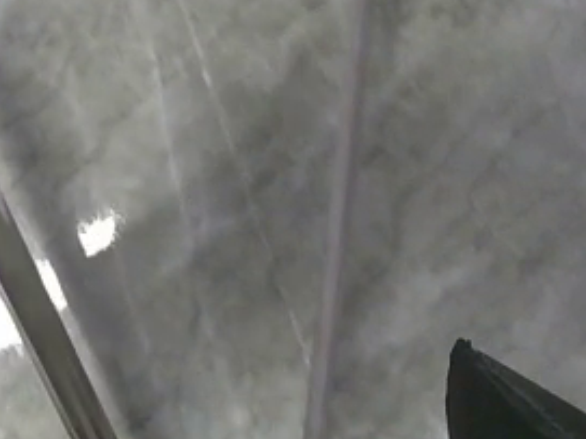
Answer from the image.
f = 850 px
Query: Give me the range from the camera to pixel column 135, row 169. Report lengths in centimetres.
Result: 17.9 cm.
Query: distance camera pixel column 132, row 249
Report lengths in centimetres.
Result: 18.1 cm.
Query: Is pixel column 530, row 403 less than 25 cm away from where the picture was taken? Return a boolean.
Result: True
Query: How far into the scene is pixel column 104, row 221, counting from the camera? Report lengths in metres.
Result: 0.180 m.
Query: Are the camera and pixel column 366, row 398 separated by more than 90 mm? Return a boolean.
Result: True
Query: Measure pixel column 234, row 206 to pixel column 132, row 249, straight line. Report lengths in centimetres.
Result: 2.4 cm.
